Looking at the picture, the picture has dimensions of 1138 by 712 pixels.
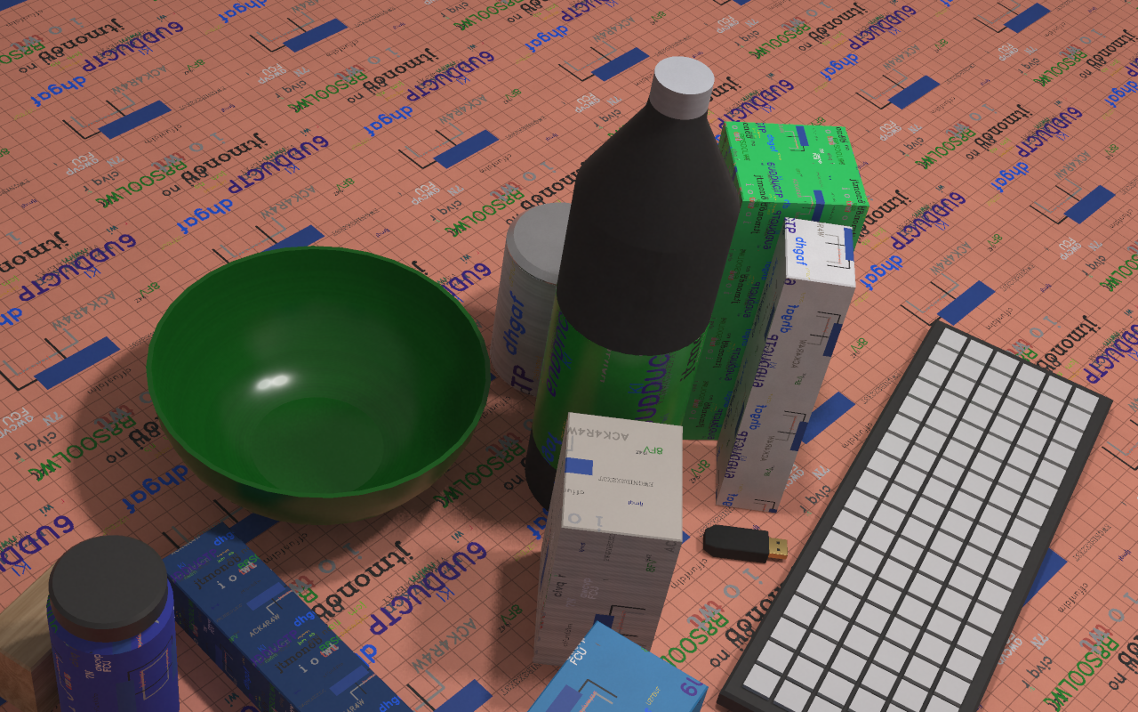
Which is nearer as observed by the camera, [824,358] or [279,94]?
[824,358]

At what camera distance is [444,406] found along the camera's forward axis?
3.492 feet

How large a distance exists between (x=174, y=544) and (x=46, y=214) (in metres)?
0.294

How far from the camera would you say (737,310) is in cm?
102.7

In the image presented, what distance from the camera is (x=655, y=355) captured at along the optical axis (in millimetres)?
942

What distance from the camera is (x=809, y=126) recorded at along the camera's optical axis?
1.015m

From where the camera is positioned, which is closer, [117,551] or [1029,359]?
[117,551]

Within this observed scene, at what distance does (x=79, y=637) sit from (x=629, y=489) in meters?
0.285

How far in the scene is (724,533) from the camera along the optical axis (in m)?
1.050

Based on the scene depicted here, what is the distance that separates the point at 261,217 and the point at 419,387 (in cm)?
20.3

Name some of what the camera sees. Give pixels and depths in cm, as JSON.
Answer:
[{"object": "bowl", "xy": [317, 382], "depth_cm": 109.4}, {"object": "box", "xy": [609, 533], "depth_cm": 89.2}]

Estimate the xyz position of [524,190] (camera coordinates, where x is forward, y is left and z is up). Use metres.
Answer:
(1.256, 0.032, 0.120)

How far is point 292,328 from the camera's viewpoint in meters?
1.092

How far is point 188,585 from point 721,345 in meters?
0.342

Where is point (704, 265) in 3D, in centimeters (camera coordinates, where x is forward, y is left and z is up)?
(90.4, -7.0, 4.7)

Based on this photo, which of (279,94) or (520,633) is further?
(279,94)

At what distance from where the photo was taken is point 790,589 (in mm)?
1023

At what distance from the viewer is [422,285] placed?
107.1cm
